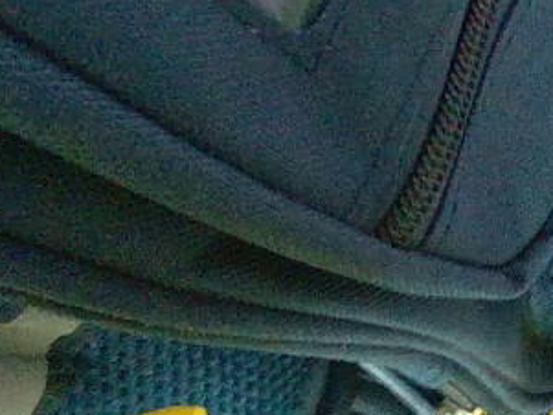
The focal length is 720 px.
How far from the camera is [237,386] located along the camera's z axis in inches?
5.74

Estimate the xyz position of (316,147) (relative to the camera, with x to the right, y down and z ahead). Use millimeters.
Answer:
(6, -9, 107)

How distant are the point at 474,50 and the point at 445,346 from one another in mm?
57

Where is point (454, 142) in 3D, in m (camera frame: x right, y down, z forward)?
(0.031, -0.011, 0.122)

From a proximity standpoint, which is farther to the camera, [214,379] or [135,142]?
[214,379]

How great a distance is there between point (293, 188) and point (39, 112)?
0.121ft

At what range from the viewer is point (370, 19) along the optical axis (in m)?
0.111

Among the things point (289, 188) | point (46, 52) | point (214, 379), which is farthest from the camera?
point (214, 379)

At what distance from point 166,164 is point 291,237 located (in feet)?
0.072

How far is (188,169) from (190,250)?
1.5cm

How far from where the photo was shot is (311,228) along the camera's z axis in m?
0.104

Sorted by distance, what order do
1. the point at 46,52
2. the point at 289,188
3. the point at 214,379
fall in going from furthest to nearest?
the point at 214,379 → the point at 289,188 → the point at 46,52

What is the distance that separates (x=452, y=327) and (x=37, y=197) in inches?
3.21

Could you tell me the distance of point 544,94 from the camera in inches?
5.22

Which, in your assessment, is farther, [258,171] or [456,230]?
[456,230]

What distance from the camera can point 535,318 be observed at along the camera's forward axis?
15.7 centimetres

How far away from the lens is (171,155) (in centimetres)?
9.1

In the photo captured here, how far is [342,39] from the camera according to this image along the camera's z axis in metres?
0.109

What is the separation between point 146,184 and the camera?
9.1 cm

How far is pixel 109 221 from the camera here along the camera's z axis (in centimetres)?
9.5

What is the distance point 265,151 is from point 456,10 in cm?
4.5

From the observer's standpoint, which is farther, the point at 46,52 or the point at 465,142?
the point at 465,142

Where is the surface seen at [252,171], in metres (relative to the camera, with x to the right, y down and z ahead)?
(-0.003, -0.005, 0.100)
